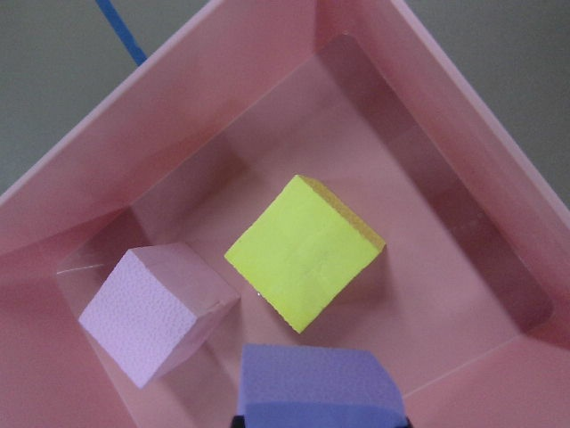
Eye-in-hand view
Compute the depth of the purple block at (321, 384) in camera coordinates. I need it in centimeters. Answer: 11.4 cm
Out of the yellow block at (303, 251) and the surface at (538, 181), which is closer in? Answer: the surface at (538, 181)
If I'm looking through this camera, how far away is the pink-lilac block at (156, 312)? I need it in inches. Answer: 9.5 in
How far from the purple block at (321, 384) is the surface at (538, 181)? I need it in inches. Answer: 4.4 in
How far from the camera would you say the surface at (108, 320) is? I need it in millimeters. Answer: 252 mm
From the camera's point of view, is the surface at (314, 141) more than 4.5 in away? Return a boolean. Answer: true
